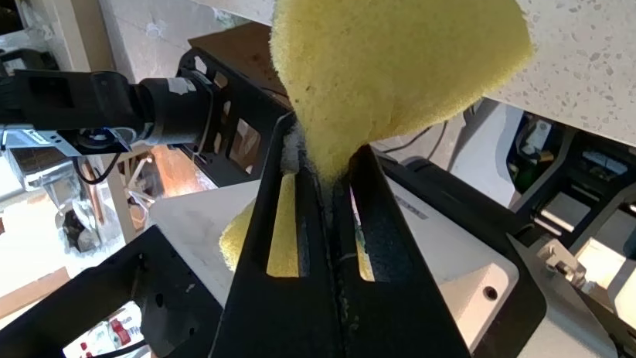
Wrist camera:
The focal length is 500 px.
Out of pixel 545,152 and pixel 489,298, which is closer in? Tell me briefly.
Answer: Pixel 489,298 is the nearer one.
Need the closer of pixel 556,278 and pixel 598,149 to the camera. Tell me briefly.
Answer: Pixel 556,278.
Range to pixel 561,327? Tell me briefly.
Answer: Roughly 0.382 metres from the viewpoint.
I want to know how far pixel 179,105 is from the camera. Tell me briefly.
Answer: Roughly 0.603 metres from the viewpoint.
I want to know how far pixel 179,105 is from pixel 523,332. Tell me briefly.
Answer: It comes to 0.435 metres.
Distance, pixel 556,278 to pixel 545,152? Tell me briefly.
Answer: About 0.686 metres apart.
